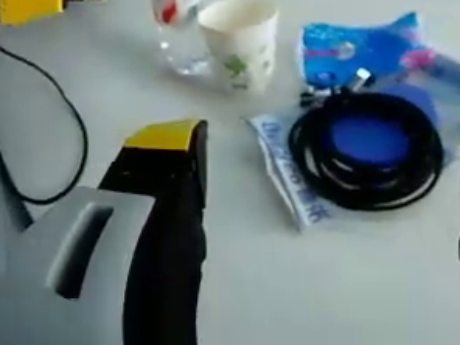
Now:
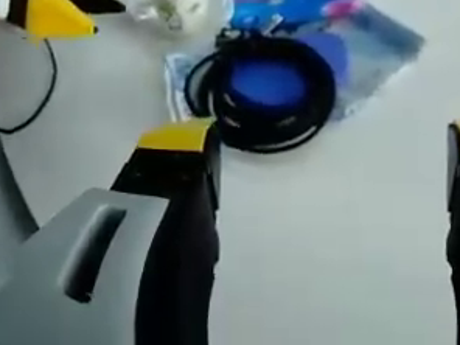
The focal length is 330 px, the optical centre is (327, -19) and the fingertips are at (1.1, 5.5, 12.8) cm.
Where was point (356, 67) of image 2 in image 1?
[445, 116]
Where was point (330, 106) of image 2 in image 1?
[439, 161]
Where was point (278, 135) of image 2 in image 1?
[392, 193]
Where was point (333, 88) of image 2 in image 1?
[439, 142]
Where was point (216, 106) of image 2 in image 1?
[325, 171]
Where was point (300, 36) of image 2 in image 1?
[387, 90]
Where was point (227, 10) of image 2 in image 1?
[300, 66]
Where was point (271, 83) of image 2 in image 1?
[373, 141]
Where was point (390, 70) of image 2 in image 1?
out of view
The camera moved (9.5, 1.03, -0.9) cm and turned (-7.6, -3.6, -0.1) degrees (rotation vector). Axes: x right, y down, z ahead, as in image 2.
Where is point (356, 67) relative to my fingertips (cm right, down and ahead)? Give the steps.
Same point in image 1: (445, 116)
Lens distortion: too large to triangulate
Depth by eye ≈ 26.9 cm
Right of the camera ≈ 2.4 cm
Down from the camera ≈ 7.2 cm
Offset = (right, down, depth) − fingertips = (2.4, 7.2, 26.9) − (1.1, 5.5, 12.8) = (1.3, 1.7, 14.1) cm
Would the fingertips close on that exact spot? no
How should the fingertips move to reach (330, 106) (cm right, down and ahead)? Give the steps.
Same point in image 1: (439, 161)
Lens distortion: too large to triangulate
Depth by eye ≈ 22.2 cm
Right of the camera ≈ 0.2 cm
Down from the camera ≈ 8.8 cm
Offset = (right, down, depth) − fingertips = (0.2, 8.8, 22.2) − (1.1, 5.5, 12.8) = (-0.9, 3.3, 9.4) cm
Would the fingertips close on that exact spot? no
